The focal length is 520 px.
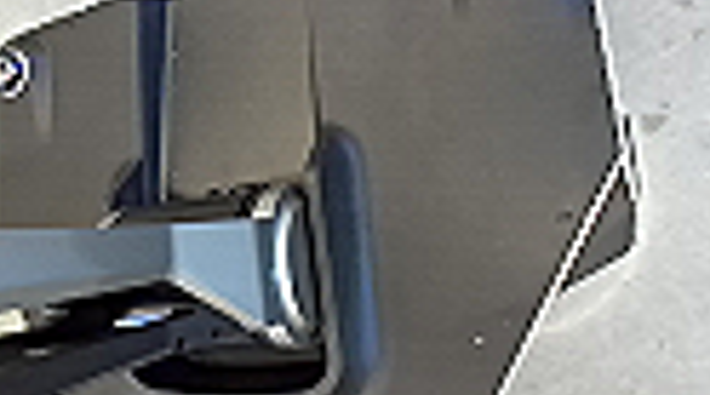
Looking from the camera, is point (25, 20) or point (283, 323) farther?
point (25, 20)

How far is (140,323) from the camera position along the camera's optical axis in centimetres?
29.3

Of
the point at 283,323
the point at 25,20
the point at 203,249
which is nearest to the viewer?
the point at 203,249

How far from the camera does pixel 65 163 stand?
1.777 ft

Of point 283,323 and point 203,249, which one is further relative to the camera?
point 283,323

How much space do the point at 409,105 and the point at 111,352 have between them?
0.919 ft

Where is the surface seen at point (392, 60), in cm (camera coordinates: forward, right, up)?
(42.9, 3.0, 11.4)

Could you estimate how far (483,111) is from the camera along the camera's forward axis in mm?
407

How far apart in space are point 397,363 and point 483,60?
0.808 ft

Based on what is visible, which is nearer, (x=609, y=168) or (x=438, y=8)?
(x=609, y=168)

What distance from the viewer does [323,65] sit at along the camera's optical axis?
44.6cm

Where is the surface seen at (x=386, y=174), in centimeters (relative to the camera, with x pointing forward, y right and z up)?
(42.0, 2.5, 1.9)

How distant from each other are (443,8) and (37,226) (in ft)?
1.558

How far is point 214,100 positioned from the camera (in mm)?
533

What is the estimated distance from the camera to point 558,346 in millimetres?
669

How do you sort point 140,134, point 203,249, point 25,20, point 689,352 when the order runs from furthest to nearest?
point 25,20 → point 689,352 → point 140,134 → point 203,249

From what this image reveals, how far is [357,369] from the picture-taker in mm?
407

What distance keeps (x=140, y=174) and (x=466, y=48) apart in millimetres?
333

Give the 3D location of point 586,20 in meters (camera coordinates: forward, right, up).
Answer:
(0.391, 0.171, 0.132)

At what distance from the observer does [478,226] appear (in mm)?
399

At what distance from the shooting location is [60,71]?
55.4 cm

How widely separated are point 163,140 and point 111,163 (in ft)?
0.186

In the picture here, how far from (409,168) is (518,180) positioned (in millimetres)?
82
